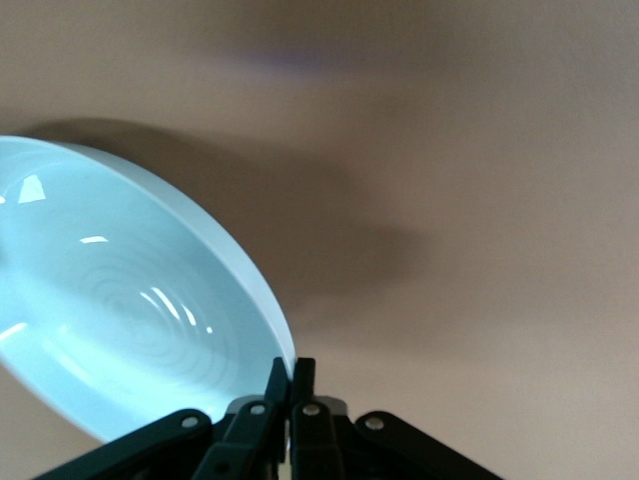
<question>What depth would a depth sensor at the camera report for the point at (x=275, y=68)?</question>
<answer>13.5 centimetres.</answer>
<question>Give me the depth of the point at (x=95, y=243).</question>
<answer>16.6 centimetres.</answer>
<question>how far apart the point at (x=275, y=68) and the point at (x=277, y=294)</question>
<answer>11.0 centimetres.</answer>
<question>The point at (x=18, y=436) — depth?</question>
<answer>30.3 centimetres.</answer>
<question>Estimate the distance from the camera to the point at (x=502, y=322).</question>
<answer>20.8 centimetres.</answer>
